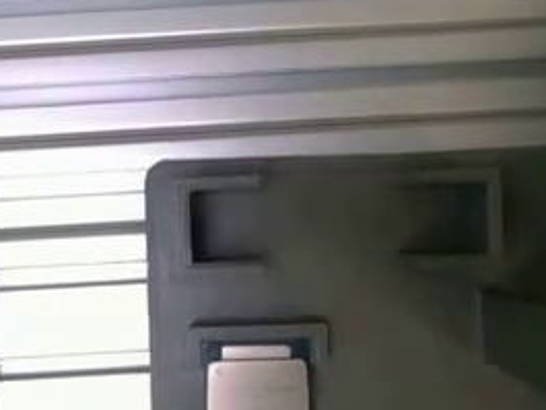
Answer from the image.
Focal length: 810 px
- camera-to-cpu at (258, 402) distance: 32.8cm
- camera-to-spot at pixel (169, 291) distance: 34.1cm
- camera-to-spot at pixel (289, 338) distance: 33.6cm
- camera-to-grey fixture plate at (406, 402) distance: 35.1cm
